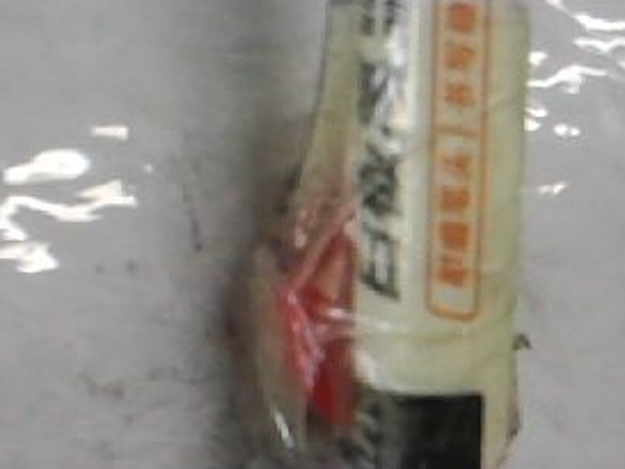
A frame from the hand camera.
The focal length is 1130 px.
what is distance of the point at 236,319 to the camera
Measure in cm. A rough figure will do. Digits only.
12

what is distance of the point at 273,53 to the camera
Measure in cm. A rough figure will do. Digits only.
12

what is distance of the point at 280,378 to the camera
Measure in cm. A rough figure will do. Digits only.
12

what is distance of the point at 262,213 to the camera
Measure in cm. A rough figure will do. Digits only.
12

